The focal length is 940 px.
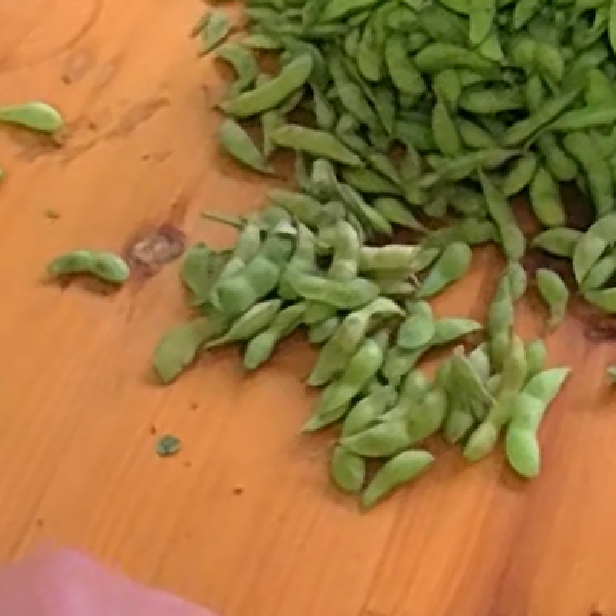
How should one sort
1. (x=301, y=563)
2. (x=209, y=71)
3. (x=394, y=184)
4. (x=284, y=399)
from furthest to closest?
(x=209, y=71) > (x=394, y=184) > (x=284, y=399) > (x=301, y=563)

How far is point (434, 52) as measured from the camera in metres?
0.44

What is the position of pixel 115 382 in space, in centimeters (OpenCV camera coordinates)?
(-7.8, 3.1, 38.9)

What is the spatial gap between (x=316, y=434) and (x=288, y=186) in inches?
5.13

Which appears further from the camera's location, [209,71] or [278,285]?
[209,71]

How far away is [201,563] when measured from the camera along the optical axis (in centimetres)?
34.1

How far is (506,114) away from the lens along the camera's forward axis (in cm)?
44.1

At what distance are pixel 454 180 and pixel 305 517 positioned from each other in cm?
16.6

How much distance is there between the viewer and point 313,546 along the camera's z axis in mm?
342

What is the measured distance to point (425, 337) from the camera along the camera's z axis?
37.7cm

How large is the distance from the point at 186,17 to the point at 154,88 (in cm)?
5.4

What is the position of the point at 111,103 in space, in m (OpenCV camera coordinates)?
(-0.097, -0.100, 0.483)

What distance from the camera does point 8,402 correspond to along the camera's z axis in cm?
38.5

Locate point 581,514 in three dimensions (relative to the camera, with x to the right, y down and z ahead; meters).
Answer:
(0.102, 0.077, 0.340)

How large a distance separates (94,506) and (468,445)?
0.470 feet

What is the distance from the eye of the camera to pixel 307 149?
1.443 feet

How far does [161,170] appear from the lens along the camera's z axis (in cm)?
45.3

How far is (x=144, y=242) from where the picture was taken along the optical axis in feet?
1.42

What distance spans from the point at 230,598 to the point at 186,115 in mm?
247

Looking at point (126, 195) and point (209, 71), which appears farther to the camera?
point (209, 71)

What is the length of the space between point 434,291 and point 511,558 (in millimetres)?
119

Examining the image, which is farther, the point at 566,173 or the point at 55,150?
the point at 55,150

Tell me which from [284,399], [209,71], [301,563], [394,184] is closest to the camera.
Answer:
[301,563]
